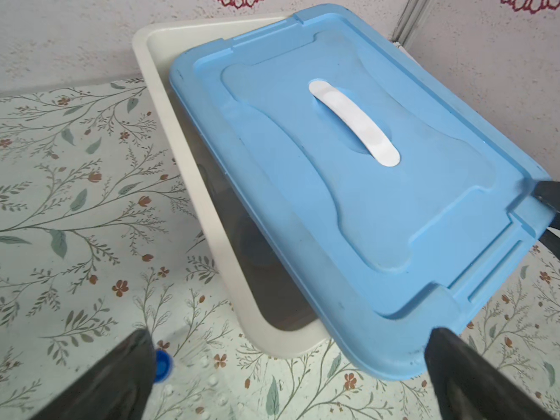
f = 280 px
In camera coordinates, the blue lid seen at <399, 245> has a depth of 7.9 in.
The estimated width of the blue lid seen at <399, 245> is 12.2 in.
